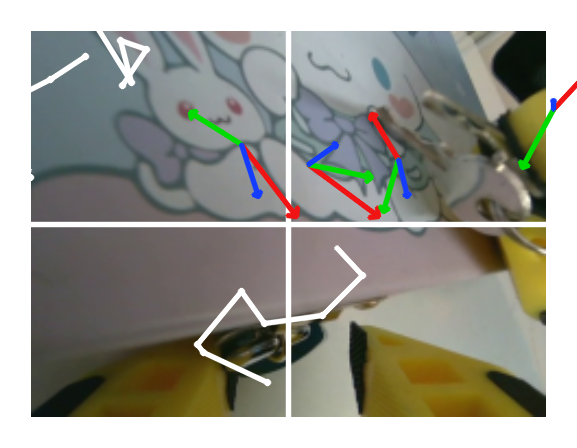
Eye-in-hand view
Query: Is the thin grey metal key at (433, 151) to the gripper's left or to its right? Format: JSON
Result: {"answer": "right"}
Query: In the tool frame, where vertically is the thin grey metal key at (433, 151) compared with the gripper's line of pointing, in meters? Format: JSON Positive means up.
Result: {"up_m": 0.059}
